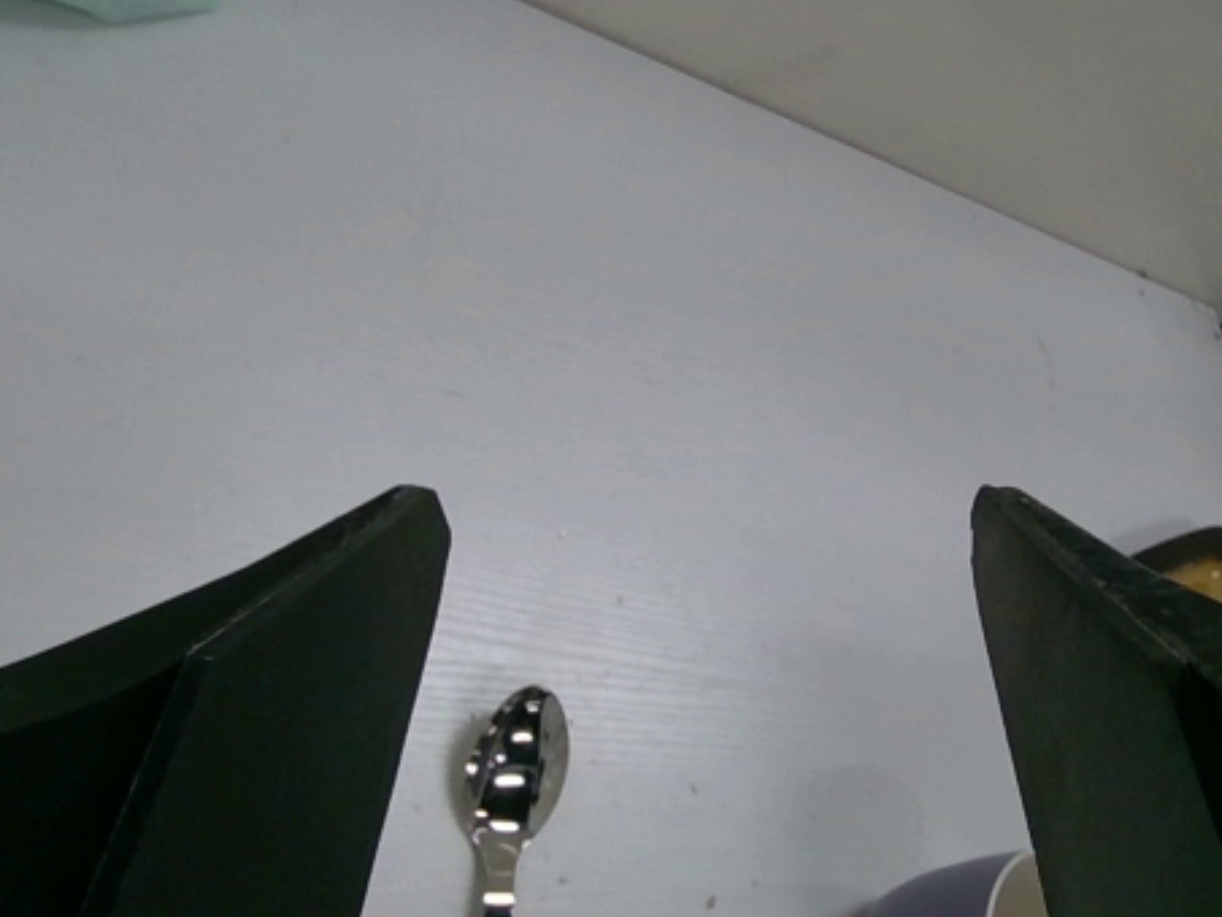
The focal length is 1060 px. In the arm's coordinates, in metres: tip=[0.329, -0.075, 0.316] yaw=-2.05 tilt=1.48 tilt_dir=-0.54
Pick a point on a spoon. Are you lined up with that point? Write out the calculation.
Spoon: at (506, 810)
Spot straight below the gripper: (242, 842)
Error right in the image ≈ 0.090 m
Error up in the image ≈ 0.018 m
Image right, in the arm's axes = (cos(yaw), sin(yaw)) = (cos(-2.05), sin(-2.05)) = (-0.461, -0.887)
Image up, in the arm's axes = (-sin(yaw), cos(yaw)) = (0.887, -0.461)
Move = error right × image right + error up × image up = 0.090 × (-0.461, -0.887) + 0.018 × (0.887, -0.461) = (-0.026, -0.088) m
Target = tip + move = (0.329, -0.075) + (-0.026, -0.088) = (0.303, -0.163) m
Length of the move = √((-0.026)² + (-0.088)²) = 0.092 m
Lined up (within 0.02 m)? 0.092 ≥ 0.02, so no
